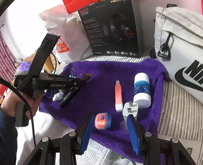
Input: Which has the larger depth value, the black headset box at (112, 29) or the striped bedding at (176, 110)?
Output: The black headset box
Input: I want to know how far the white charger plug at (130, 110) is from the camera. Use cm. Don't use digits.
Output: Fifteen centimetres
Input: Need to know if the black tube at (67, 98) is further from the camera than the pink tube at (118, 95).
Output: Yep
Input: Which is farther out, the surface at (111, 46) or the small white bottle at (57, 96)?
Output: The surface at (111, 46)
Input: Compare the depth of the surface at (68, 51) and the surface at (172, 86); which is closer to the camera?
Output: The surface at (172, 86)
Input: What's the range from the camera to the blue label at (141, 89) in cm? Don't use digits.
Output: Seventeen centimetres
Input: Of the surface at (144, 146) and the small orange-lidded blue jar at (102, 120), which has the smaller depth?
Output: The surface at (144, 146)
